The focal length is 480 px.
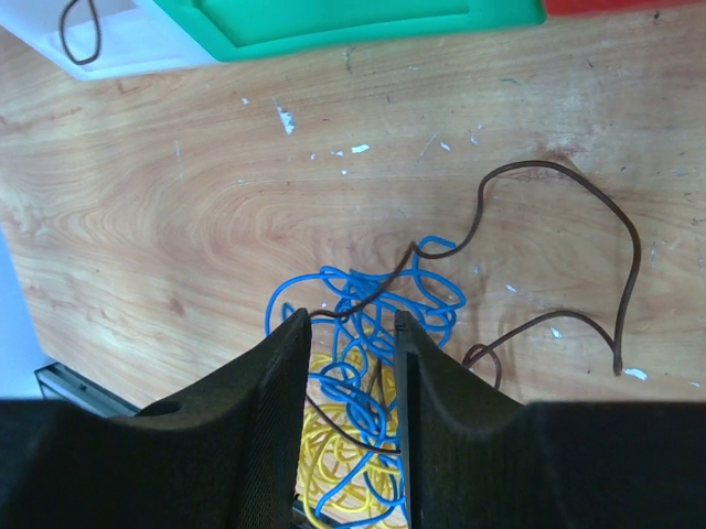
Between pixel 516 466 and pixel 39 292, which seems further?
pixel 39 292

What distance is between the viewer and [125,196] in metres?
0.328

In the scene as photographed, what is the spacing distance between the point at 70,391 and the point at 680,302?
616mm

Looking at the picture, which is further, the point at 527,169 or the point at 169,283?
the point at 169,283

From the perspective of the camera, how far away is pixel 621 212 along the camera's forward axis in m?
0.134

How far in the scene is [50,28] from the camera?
22.7 centimetres

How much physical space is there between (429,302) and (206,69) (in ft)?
0.519

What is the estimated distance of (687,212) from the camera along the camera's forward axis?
0.406 feet

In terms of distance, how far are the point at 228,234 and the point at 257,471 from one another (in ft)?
0.661

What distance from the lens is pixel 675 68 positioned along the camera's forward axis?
11.7cm

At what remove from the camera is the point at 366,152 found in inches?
7.36

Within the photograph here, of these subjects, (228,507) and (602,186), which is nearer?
(228,507)

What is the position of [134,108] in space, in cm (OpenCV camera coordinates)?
(-13.1, -9.4, 28.8)

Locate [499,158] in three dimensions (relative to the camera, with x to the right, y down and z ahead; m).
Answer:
(0.048, -0.035, 0.153)

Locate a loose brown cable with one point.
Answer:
[634,265]

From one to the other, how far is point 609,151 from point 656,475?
124 millimetres

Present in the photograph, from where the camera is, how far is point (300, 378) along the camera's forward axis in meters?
0.118

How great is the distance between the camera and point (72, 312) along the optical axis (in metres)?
0.469
